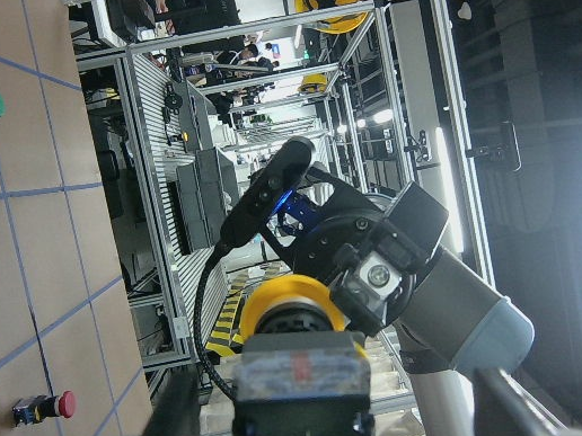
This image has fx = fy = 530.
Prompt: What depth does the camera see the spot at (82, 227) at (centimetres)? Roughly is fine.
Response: 109 cm

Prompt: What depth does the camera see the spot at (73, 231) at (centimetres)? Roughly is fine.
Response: 104 cm

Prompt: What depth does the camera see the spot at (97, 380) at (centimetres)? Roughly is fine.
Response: 101 cm

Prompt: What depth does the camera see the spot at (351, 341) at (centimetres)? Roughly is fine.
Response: 18 cm

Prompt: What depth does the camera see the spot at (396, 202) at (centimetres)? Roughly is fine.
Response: 25 cm

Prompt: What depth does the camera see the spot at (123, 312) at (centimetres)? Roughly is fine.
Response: 121 cm

